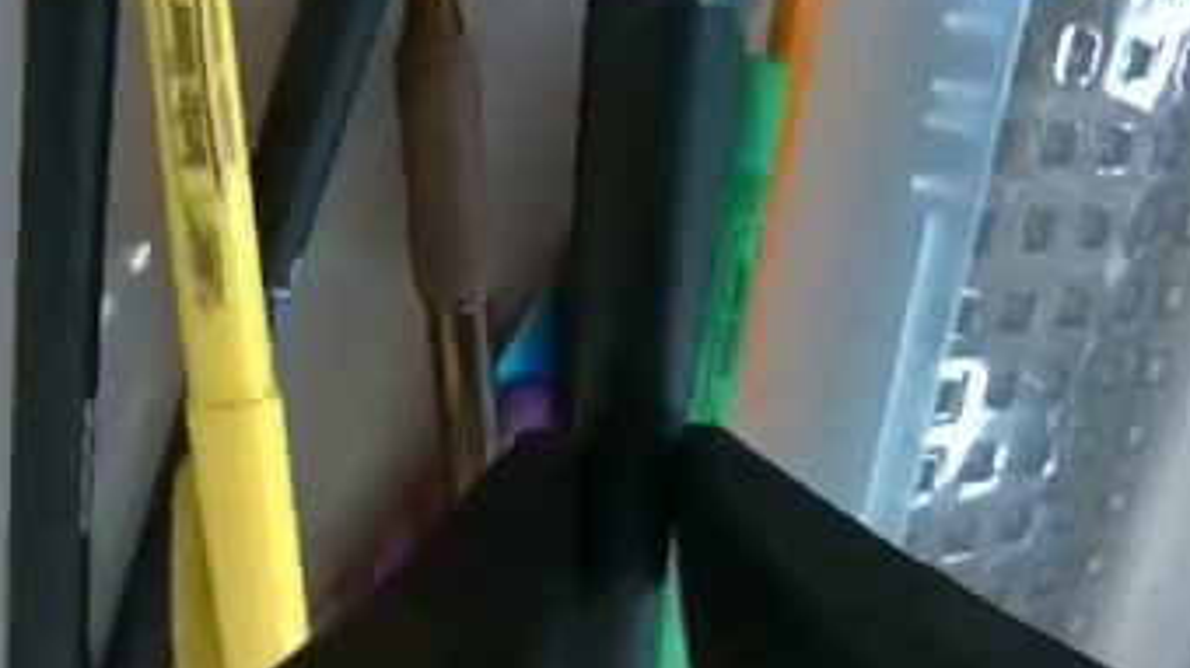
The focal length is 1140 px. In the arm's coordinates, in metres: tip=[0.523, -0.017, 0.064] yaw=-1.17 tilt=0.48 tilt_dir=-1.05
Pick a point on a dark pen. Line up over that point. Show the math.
Dark pen: pixel (614, 197)
Spot straight below the gripper: (470, 357)
Offset right in the image ≈ 0.000 m
Offset up in the image ≈ 0.027 m
Image right, in the arm's axes = (cos(yaw), sin(yaw)) = (cos(-1.17), sin(-1.17)) = (0.390, -0.921)
Image up, in the arm's axes = (-sin(yaw), cos(yaw)) = (0.921, 0.390)
Move = offset right · image right + offset up · image up = 0.000 · (0.390, -0.921) + 0.027 · (0.921, 0.390) = (0.025, 0.011) m
Goal = tip + move = (0.523, -0.017) + (0.025, 0.011) = (0.548, -0.006) m
Length of the move = √(0.025² + 0.011²) = 0.027 m
Lined up to begin with (within 0.02 m)? 0.027 ≥ 0.02, so no
